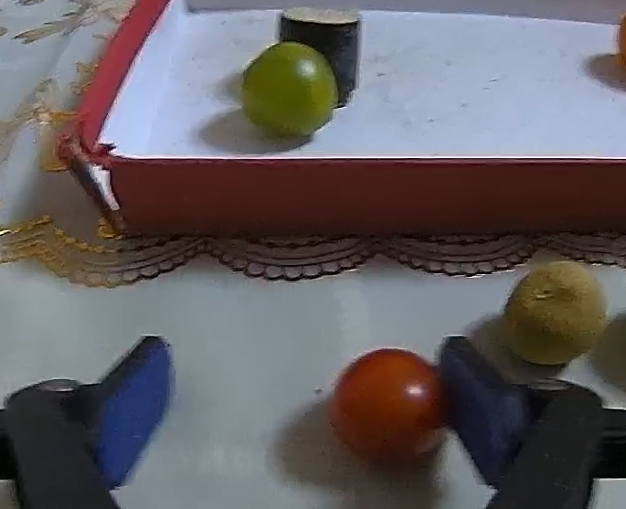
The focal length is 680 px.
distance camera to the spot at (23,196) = 21 cm
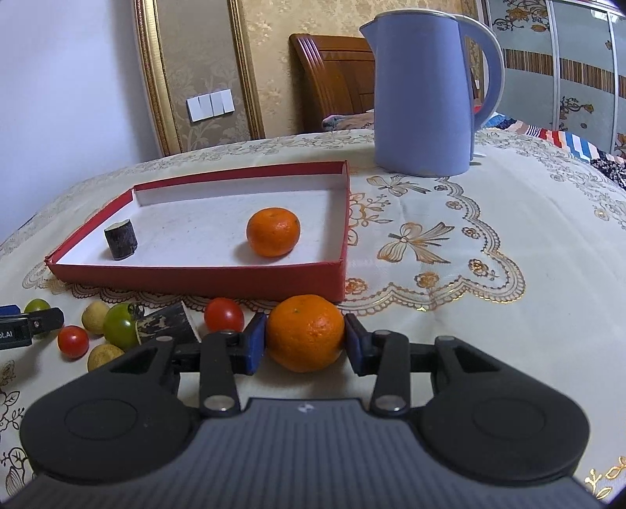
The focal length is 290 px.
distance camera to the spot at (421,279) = 20 cm
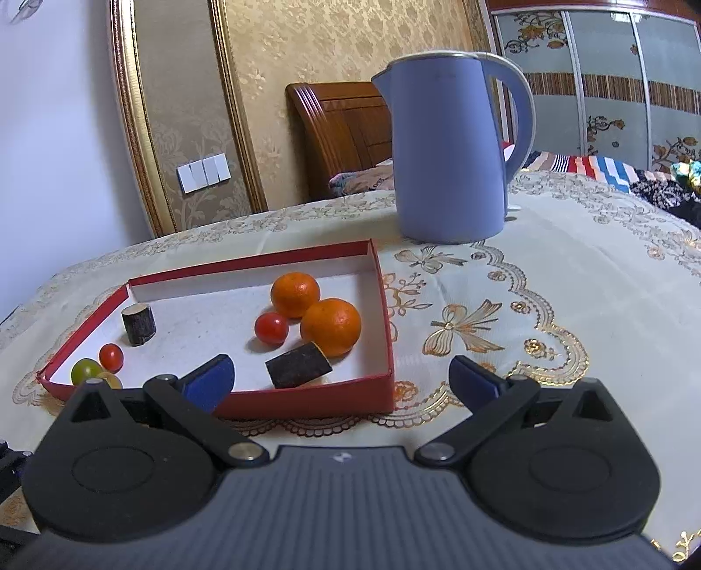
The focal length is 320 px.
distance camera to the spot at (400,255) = 36 cm
